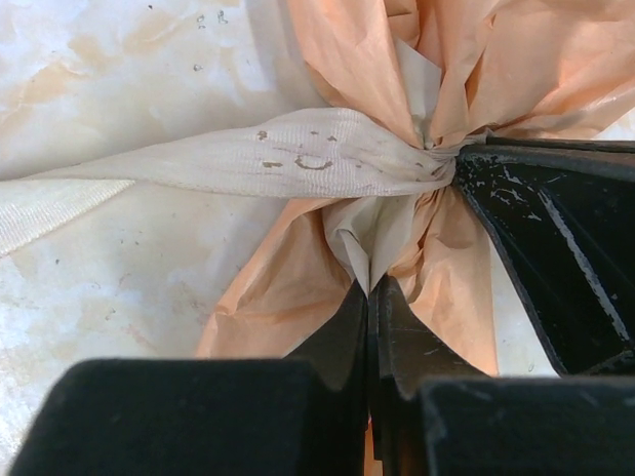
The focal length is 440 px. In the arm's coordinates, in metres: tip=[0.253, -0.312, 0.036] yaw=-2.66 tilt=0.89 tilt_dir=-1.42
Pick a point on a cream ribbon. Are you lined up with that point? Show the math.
Cream ribbon: pixel (241, 160)
Spot straight below the gripper: (352, 277)
Error right in the image ≈ -0.042 m
Error up in the image ≈ 0.040 m
Image right, in the arm's axes = (cos(yaw), sin(yaw)) = (cos(-2.66), sin(-2.66)) = (-0.886, -0.463)
Image up, in the arm's axes = (-sin(yaw), cos(yaw)) = (0.463, -0.886)
Move = error right · image right + error up · image up = -0.042 · (-0.886, -0.463) + 0.040 · (0.463, -0.886) = (0.056, -0.016) m
Target = tip + move = (0.253, -0.312) + (0.056, -0.016) = (0.309, -0.328) m
Length of the move = √(0.056² + (-0.016)²) = 0.058 m
Lined up (within 0.02 m)? 0.058 ≥ 0.02, so no
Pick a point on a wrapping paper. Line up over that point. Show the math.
Wrapping paper: pixel (508, 55)
Spot straight below the gripper: (352, 277)
Error right in the image ≈ 0.035 m
Error up in the image ≈ 0.073 m
Image right, in the arm's axes = (cos(yaw), sin(yaw)) = (cos(-2.66), sin(-2.66)) = (-0.886, -0.463)
Image up, in the arm's axes = (-sin(yaw), cos(yaw)) = (0.463, -0.886)
Move = error right · image right + error up · image up = 0.035 · (-0.886, -0.463) + 0.073 · (0.463, -0.886) = (0.003, -0.081) m
Target = tip + move = (0.253, -0.312) + (0.003, -0.081) = (0.256, -0.393) m
Length of the move = √(0.003² + (-0.081)²) = 0.081 m
Lined up already (within 0.02 m)? 0.081 ≥ 0.02, so no
